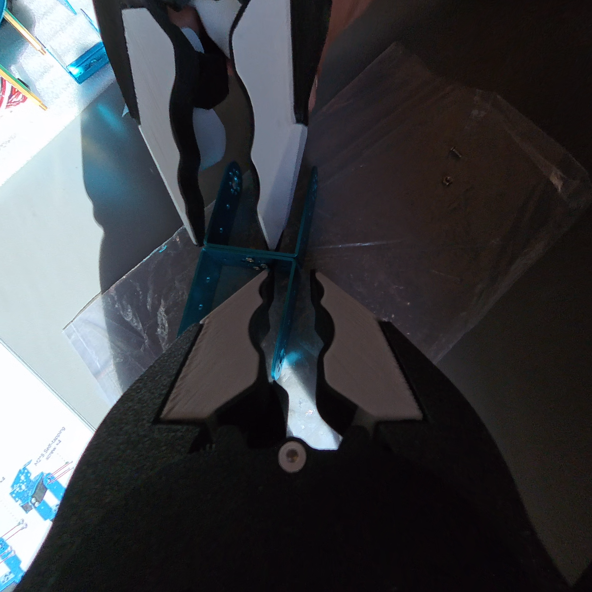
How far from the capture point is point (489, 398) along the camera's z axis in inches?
5.12

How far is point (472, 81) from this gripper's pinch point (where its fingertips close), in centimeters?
18.5

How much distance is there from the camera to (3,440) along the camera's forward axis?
156 mm

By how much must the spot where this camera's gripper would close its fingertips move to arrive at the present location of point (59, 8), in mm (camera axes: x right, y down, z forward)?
(-236, -272, 95)

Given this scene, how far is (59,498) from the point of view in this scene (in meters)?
0.14

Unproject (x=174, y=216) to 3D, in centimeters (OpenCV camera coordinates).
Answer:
(-8.9, -5.8, 18.1)

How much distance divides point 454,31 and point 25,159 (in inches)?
14.07

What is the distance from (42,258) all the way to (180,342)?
0.19 meters

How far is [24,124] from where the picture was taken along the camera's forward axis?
21.8cm

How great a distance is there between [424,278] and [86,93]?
12.51 inches

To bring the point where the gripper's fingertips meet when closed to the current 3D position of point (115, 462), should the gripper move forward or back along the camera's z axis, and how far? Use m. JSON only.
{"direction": "back", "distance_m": 0.099}

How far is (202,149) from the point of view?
0.15 metres

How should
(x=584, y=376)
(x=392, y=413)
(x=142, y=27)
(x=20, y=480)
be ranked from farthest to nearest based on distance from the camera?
1. (x=20, y=480)
2. (x=584, y=376)
3. (x=142, y=27)
4. (x=392, y=413)

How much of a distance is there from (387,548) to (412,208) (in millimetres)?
164

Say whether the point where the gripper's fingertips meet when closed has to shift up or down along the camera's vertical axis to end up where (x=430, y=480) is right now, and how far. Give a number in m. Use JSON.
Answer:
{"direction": "down", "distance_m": 0.050}

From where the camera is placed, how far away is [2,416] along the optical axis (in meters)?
0.16

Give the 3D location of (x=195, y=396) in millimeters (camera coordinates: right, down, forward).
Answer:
(-27, 27, 67)

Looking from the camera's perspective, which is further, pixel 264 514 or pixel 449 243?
pixel 449 243

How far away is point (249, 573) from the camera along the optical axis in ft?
0.12

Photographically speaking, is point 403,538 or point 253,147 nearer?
point 403,538

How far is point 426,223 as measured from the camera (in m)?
0.16

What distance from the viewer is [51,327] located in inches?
6.76

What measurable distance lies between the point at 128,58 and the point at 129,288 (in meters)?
0.12

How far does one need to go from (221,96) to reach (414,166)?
0.419ft

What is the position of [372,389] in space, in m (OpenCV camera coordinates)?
(0.022, 0.026, 0.070)

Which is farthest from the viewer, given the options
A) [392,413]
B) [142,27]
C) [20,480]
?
[20,480]

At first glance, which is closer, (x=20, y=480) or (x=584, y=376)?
(x=584, y=376)
